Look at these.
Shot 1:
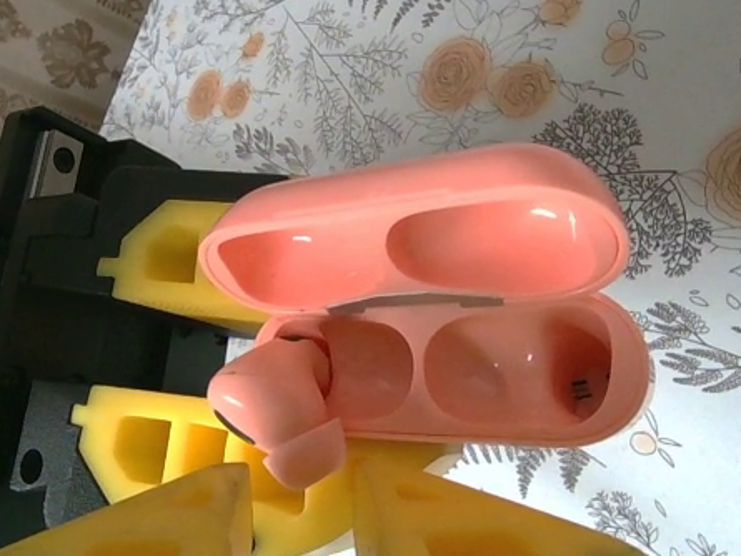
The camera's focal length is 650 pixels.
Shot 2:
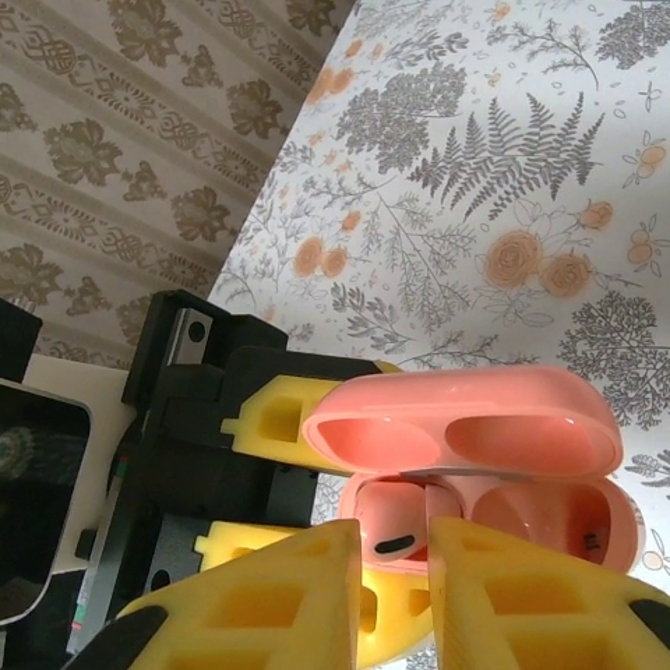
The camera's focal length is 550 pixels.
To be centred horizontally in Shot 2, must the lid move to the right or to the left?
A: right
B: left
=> B
